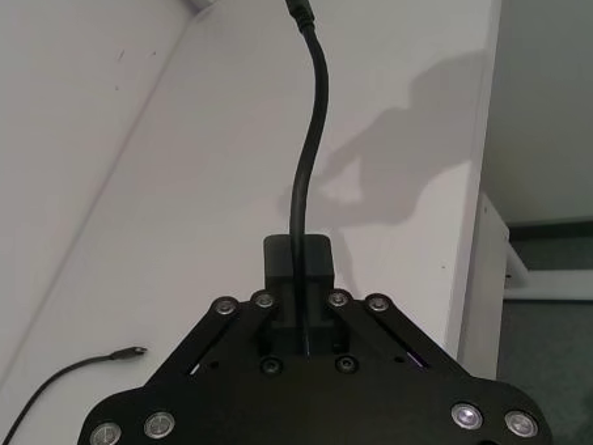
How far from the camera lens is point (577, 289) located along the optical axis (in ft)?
3.085

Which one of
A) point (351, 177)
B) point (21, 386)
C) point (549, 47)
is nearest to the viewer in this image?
point (351, 177)

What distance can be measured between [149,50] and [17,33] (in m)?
0.186

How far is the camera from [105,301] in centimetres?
48.5

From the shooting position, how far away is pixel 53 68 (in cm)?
58.7

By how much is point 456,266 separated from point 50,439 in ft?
1.130

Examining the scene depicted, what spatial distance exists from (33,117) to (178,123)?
0.532 ft

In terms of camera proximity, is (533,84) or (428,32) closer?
(428,32)

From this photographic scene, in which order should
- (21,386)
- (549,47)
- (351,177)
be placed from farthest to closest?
(549,47)
(21,386)
(351,177)

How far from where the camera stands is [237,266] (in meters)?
0.422

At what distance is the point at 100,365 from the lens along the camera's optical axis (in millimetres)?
427

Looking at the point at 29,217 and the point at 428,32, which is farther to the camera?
the point at 29,217

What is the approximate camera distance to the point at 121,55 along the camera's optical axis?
2.171 ft

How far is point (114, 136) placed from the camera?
658 mm

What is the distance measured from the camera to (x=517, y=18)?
680mm

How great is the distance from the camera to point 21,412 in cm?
43.3

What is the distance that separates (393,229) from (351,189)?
47 mm

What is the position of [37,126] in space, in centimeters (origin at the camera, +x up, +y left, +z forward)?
(10.9, 29.4, 57.1)

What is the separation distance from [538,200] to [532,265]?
0.163m

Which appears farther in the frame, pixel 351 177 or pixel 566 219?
pixel 566 219

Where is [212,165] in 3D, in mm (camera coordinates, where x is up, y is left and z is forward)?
(57, 84, 513)

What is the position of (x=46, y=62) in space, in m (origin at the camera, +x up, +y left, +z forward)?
(0.185, 0.289, 0.580)

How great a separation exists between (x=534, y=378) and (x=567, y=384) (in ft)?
0.168
